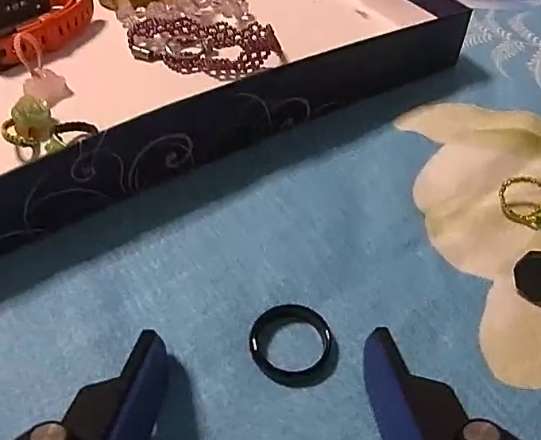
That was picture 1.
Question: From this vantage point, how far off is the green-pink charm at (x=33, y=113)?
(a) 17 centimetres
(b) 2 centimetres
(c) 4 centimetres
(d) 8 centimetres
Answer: (a)

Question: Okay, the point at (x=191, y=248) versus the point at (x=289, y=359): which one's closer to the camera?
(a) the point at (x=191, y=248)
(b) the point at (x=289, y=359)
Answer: (b)

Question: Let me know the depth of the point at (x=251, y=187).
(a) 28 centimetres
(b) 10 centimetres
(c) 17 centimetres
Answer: (c)

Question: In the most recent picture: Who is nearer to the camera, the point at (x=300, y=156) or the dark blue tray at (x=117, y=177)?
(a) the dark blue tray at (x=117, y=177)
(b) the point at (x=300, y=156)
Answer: (a)

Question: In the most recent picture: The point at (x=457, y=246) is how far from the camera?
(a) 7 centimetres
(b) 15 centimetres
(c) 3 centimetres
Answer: (b)

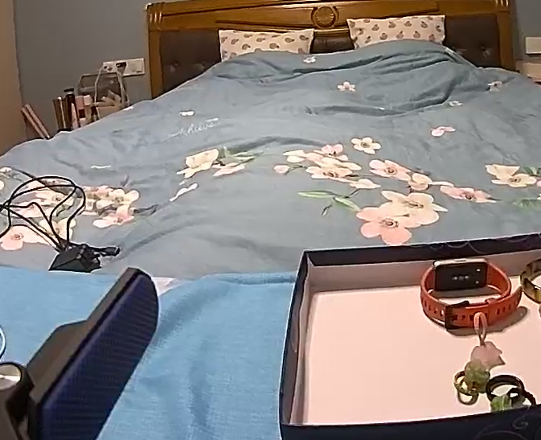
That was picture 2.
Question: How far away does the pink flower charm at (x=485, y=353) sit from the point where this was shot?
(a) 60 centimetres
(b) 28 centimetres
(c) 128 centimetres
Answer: (b)

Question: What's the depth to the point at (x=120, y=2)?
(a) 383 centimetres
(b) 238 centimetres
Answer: (b)

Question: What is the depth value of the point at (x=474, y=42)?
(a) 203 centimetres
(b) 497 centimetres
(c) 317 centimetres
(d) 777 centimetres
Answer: (a)

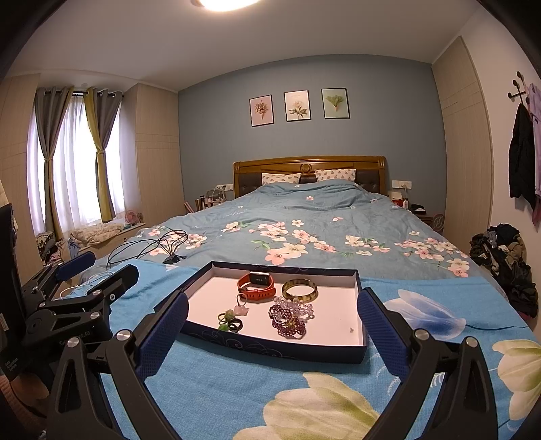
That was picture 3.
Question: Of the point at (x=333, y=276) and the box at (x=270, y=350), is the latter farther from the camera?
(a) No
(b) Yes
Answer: (a)

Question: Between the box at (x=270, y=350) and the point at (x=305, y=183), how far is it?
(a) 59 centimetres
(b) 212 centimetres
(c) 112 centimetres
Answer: (b)

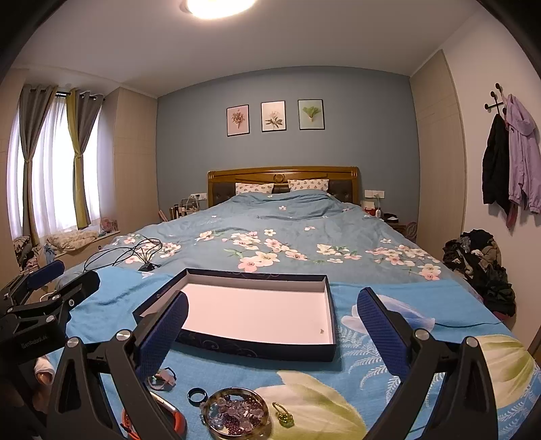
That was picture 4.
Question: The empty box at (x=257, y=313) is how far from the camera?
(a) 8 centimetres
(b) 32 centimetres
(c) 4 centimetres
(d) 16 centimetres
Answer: (b)

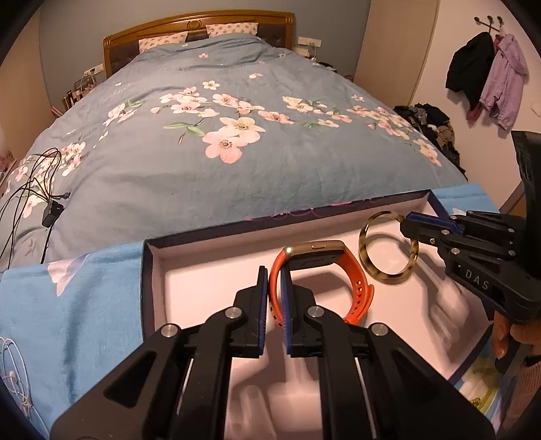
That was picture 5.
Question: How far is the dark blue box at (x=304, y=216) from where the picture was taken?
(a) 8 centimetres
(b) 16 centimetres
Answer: (b)

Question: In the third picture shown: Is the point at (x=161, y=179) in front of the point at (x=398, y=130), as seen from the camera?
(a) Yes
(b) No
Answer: (b)

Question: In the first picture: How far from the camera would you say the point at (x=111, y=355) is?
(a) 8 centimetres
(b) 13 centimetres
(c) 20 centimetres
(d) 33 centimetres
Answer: (b)

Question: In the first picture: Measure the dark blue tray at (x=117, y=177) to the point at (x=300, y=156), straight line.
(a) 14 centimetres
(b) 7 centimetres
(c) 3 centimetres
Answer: (b)

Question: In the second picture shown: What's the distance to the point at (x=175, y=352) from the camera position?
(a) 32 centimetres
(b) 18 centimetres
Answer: (a)

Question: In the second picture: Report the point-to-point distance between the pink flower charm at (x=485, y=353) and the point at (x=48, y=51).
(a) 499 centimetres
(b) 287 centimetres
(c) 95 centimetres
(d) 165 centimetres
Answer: (b)

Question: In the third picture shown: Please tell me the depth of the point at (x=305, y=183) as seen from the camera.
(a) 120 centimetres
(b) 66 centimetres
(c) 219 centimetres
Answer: (c)

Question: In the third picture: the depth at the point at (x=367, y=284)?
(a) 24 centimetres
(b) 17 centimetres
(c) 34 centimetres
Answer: (c)

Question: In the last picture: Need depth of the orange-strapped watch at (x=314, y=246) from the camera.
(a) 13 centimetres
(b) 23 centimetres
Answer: (a)

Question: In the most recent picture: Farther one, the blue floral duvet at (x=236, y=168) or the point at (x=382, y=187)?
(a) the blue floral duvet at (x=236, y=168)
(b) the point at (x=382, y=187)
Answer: (b)

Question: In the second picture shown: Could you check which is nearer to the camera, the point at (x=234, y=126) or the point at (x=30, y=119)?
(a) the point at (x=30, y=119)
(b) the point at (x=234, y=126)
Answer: (b)

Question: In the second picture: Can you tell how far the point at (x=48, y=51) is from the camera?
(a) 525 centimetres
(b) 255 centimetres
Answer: (b)

